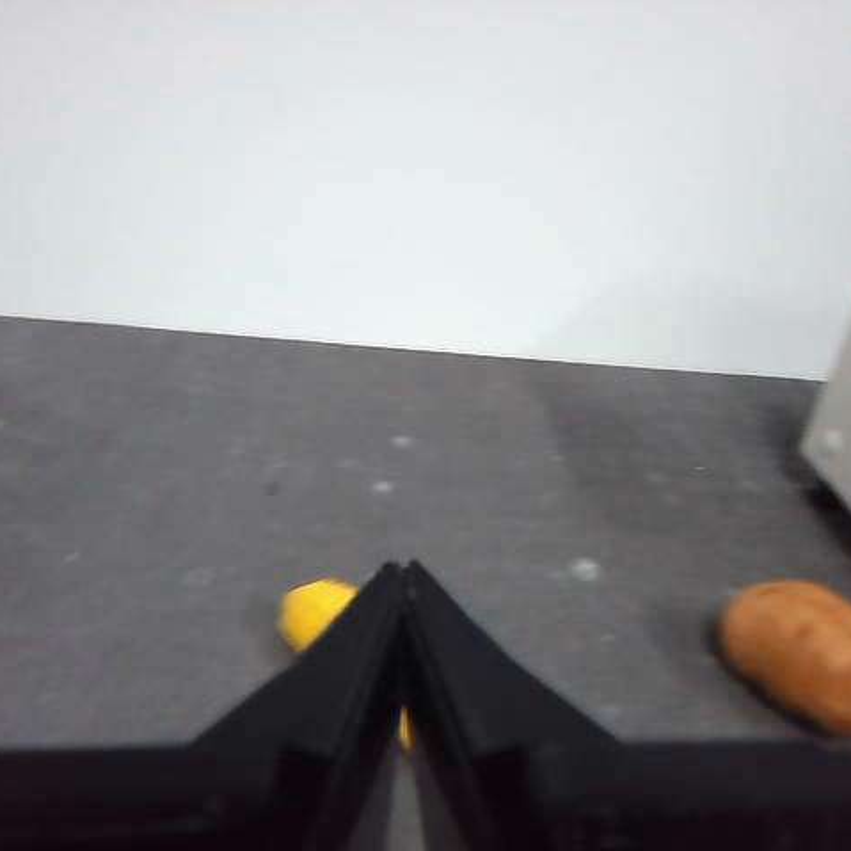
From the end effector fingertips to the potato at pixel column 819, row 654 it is 343 millimetres.
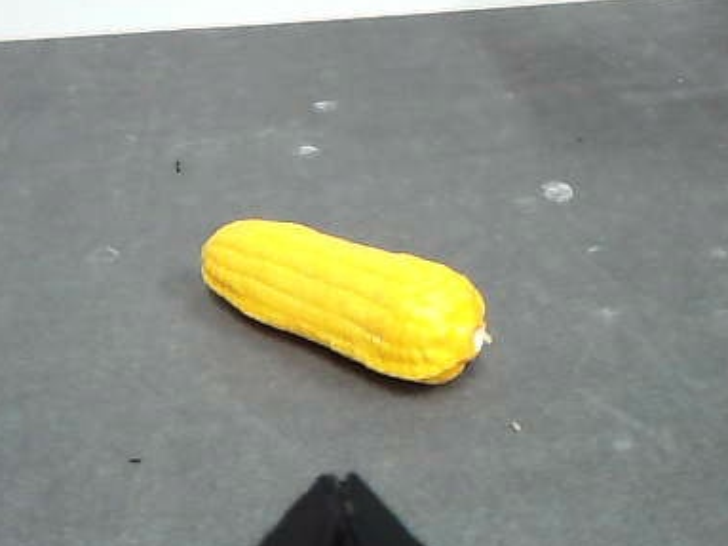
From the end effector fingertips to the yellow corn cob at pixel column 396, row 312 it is 183 millimetres.
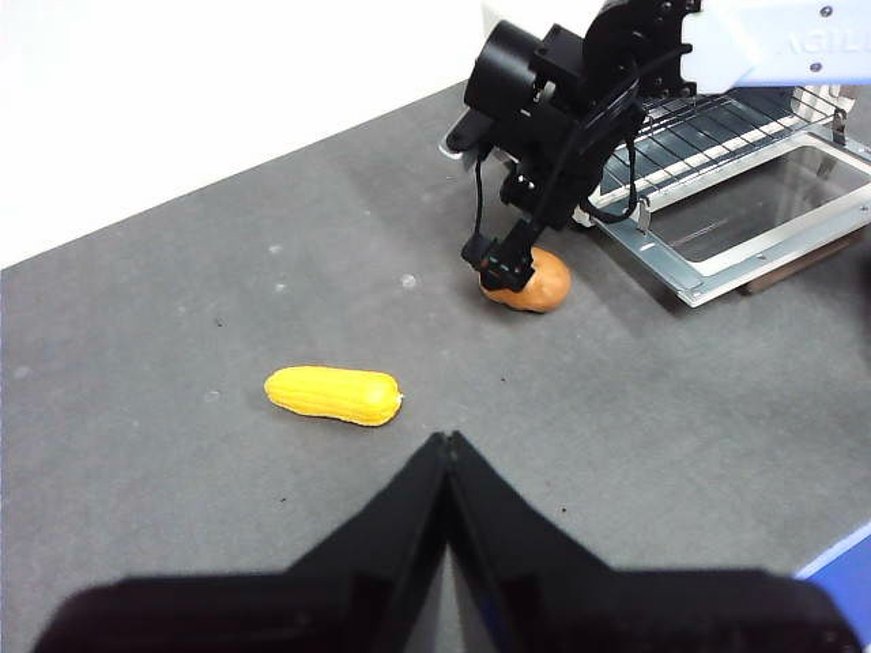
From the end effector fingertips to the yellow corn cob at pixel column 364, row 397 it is 415 millimetres.
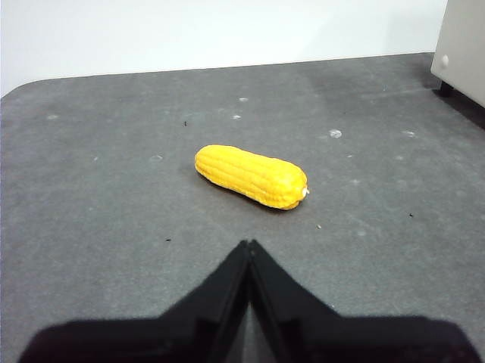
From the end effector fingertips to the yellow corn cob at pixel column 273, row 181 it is 183 millimetres.
